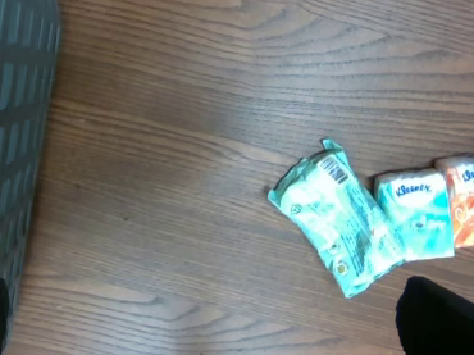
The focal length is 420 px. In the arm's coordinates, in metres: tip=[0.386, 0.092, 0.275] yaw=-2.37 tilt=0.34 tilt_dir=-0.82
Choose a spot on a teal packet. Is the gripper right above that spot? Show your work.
Teal packet: at (320, 196)
Spot straight below the gripper: (195, 147)
Offset right in the image ≈ 0.108 m
Offset up in the image ≈ -0.038 m
Image right, in the arm's axes = (cos(yaw), sin(yaw)) = (cos(-2.37), sin(-2.37)) = (-0.717, -0.697)
Image up, in the arm's axes = (-sin(yaw), cos(yaw)) = (0.697, -0.717)
Move = offset right × image right + offset up × image up = 0.108 × (-0.717, -0.697) + (-0.038) × (0.697, -0.717) = (-0.104, -0.048) m
Target = tip + move = (0.386, 0.092) + (-0.104, -0.048) = (0.282, 0.044) m
Distance to move = √((-0.104)² + (-0.048)²) = 0.115 m
Lined up (within 0.02 m)? 0.115 ≥ 0.02, so no
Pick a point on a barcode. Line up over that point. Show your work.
Barcode: at (329, 165)
Spot straight below the gripper: (195, 147)
Offset right in the image ≈ 0.115 m
Offset up in the image ≈ -0.012 m
Image right, in the arm's axes = (cos(yaw), sin(yaw)) = (cos(-2.37), sin(-2.37)) = (-0.717, -0.697)
Image up, in the arm's axes = (-sin(yaw), cos(yaw)) = (0.697, -0.717)
Move = offset right × image right + offset up × image up = 0.115 × (-0.717, -0.697) + (-0.012) × (0.697, -0.717) = (-0.091, -0.072) m
Target = tip + move = (0.386, 0.092) + (-0.091, -0.072) = (0.295, 0.020) m
Distance to move = √((-0.091)² + (-0.072)²) = 0.116 m
Lined up before moving (within 0.02 m)? 0.116 ≥ 0.02, so no
